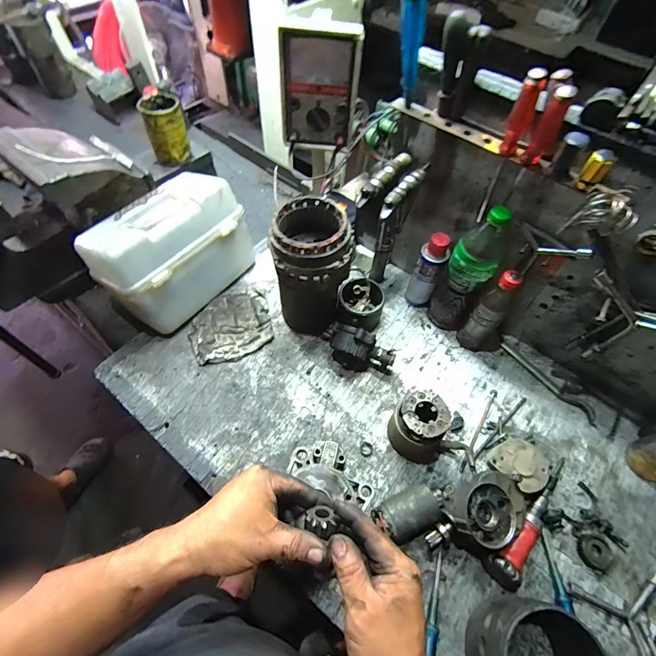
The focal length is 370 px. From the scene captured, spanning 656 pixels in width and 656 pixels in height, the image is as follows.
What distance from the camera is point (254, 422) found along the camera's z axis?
63.1 centimetres

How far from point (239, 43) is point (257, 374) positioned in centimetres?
107.7

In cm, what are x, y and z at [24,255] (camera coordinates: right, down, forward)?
(-54.3, -13.0, 66.0)

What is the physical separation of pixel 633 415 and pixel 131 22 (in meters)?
1.70

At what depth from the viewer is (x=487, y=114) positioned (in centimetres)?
49.4

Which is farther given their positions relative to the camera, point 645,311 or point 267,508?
point 645,311

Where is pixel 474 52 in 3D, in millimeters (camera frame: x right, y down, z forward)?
(174, -328, 439)

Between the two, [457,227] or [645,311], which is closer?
[645,311]

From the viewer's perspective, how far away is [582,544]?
54.9 centimetres

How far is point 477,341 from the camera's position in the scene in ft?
2.29

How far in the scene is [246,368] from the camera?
684 mm

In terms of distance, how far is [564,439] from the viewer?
0.64m

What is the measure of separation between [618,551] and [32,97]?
5.955 feet

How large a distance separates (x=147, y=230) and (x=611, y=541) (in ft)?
2.85

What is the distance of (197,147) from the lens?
0.81m

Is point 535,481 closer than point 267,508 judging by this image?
No

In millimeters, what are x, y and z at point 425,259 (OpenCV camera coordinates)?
(177, -125, 670)

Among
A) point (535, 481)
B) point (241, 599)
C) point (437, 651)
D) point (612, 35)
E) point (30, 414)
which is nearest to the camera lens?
point (437, 651)

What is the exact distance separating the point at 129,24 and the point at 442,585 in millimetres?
1690

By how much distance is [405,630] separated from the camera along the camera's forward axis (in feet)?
0.96

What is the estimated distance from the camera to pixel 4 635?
27.8cm

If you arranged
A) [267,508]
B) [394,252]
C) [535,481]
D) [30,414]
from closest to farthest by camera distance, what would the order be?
[267,508] < [535,481] < [394,252] < [30,414]

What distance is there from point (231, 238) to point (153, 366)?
0.28 m
